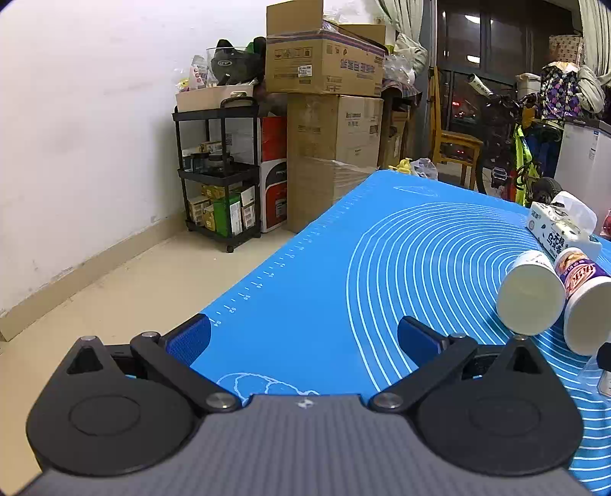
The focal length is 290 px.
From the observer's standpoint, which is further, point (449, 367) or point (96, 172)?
point (96, 172)

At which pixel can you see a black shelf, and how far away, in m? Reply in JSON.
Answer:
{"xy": [222, 172], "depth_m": 1.000}

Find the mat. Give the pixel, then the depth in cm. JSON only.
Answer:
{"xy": [325, 290], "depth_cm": 25.6}

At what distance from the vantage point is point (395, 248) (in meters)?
0.322

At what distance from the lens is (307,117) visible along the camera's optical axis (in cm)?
96.7

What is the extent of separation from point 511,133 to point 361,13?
4.005ft

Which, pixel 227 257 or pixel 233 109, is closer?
pixel 233 109

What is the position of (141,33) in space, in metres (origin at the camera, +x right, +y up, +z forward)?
(-0.639, 0.833, 0.718)

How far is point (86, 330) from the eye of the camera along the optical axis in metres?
0.709

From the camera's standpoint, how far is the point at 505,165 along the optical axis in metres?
1.203

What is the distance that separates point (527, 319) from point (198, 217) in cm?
120.7

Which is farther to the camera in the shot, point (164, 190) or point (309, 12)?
point (164, 190)

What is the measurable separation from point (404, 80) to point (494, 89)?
1.854m

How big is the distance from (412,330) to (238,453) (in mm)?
100

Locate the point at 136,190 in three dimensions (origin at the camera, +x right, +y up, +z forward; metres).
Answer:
(-0.688, 0.237, 0.990)

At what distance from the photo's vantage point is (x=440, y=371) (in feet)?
0.232

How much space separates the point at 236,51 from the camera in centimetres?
86.3

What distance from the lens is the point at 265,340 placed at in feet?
0.662

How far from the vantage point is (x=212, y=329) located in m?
0.207
